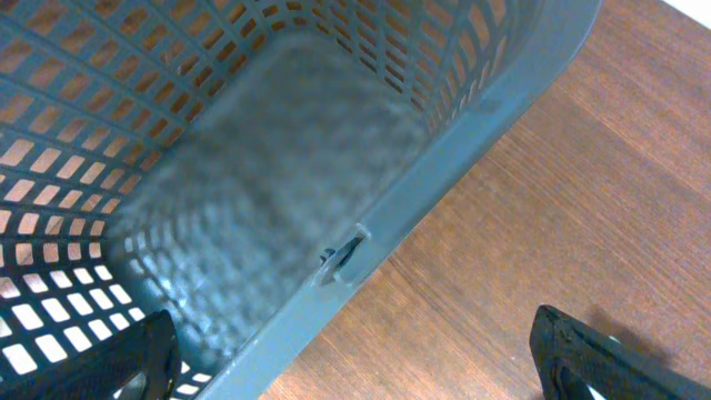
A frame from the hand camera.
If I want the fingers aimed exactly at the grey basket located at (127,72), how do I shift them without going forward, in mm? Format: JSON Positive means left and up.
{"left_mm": 204, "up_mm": 35}
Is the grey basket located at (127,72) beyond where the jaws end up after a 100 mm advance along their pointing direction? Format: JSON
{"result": true}
